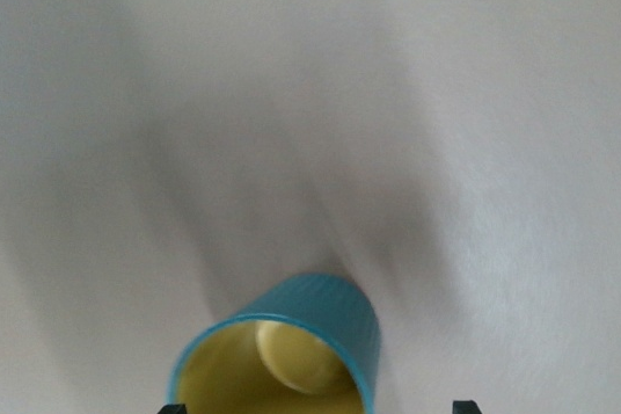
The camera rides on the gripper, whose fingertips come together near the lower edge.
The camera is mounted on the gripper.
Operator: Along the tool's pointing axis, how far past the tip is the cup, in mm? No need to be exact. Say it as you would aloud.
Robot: Seventy-eight millimetres.
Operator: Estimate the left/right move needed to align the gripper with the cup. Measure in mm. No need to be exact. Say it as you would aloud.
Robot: Thirty millimetres to the left.
